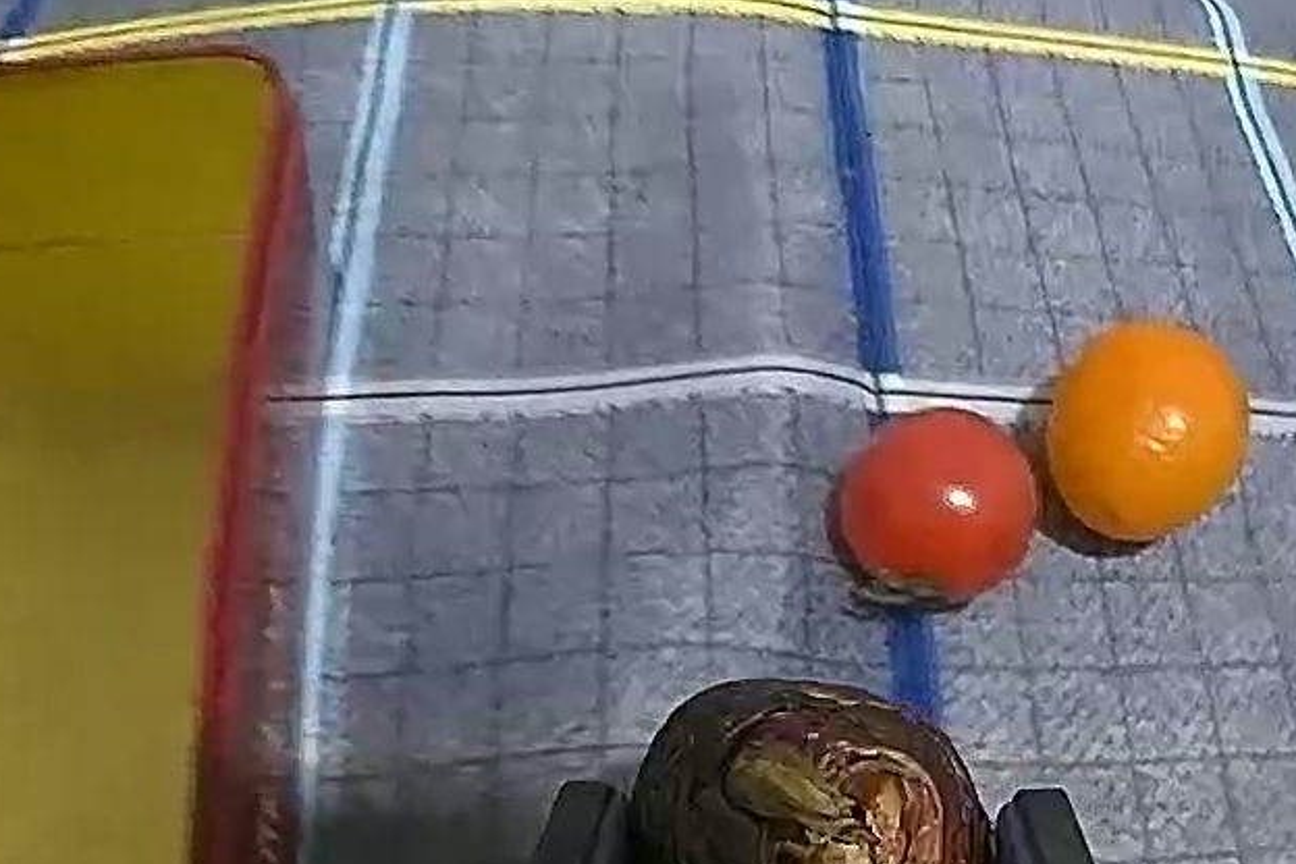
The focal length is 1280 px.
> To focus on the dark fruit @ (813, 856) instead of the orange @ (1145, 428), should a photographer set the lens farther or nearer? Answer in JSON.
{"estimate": "nearer"}
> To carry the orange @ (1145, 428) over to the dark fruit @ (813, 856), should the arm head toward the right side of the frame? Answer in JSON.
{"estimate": "no"}
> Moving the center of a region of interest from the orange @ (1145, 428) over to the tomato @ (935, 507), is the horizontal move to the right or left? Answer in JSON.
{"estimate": "left"}
